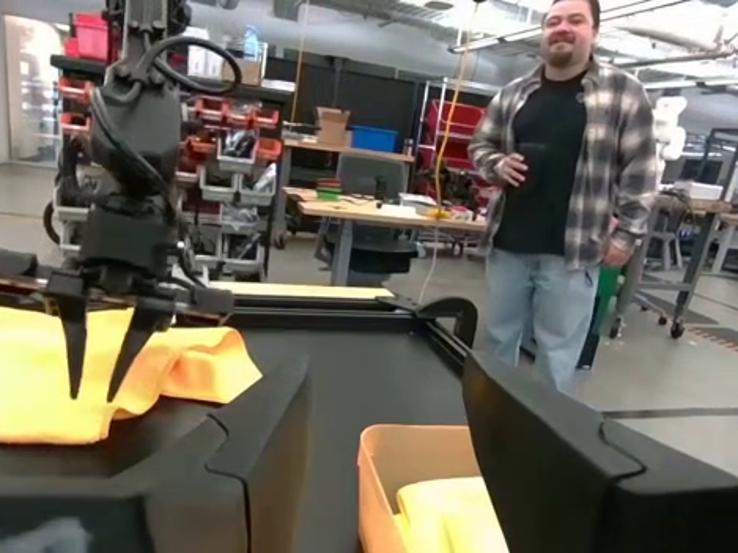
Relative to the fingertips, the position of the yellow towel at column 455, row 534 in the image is lower.
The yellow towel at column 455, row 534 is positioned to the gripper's right.
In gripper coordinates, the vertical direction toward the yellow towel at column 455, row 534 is down.
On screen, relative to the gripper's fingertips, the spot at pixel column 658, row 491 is lower.
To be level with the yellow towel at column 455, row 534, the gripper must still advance 0.129 metres.
